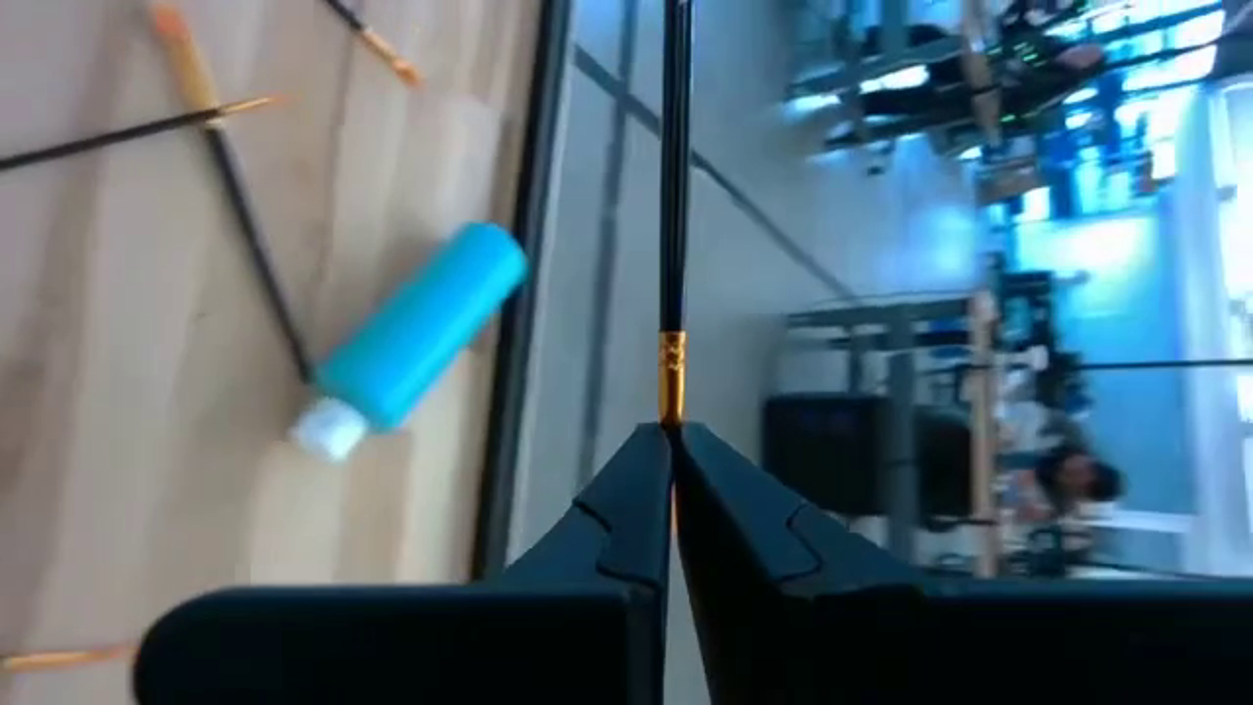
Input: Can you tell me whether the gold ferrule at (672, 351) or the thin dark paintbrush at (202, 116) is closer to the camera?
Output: the gold ferrule
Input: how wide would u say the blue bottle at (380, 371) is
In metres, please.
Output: 0.048 m
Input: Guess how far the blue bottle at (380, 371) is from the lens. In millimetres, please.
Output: 317 mm
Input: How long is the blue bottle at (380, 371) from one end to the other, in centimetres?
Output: 16.3 cm
